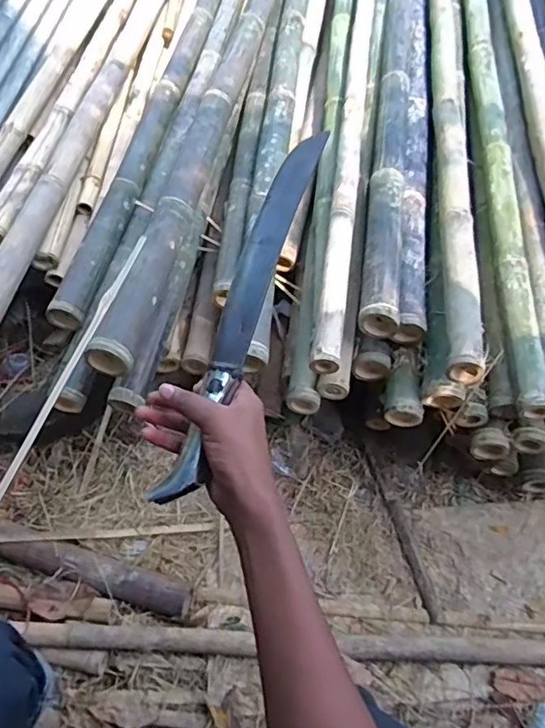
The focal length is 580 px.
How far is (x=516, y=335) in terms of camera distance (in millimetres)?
1254

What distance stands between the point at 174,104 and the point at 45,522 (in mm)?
1305

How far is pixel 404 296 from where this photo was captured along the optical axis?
125.5cm

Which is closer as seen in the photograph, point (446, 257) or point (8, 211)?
point (446, 257)

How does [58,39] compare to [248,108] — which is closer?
[248,108]

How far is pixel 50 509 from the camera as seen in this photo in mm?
1510

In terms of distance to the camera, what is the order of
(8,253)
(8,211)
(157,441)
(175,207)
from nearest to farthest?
(157,441), (175,207), (8,253), (8,211)

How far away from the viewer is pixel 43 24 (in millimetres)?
2084

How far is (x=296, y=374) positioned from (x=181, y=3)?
173.0cm

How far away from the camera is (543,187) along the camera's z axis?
1468 mm

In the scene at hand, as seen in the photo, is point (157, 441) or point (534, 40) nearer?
point (157, 441)

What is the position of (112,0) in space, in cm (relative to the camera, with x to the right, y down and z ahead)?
(-65.0, -147.3, 226.5)

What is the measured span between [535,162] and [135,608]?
149.6 cm

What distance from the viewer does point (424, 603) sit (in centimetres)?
137.2

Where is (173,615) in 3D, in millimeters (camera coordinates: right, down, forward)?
(-228, 575, 1331)

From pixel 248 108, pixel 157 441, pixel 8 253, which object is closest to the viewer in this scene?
pixel 157 441

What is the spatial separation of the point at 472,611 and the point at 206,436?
1.162 metres

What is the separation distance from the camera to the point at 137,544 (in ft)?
4.654

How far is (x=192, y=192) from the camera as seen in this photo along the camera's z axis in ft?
4.472

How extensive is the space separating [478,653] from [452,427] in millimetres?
493

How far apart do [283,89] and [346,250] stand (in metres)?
0.658

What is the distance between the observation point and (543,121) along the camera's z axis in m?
1.541

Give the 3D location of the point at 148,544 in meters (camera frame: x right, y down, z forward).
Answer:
(-0.306, 0.442, 1.421)
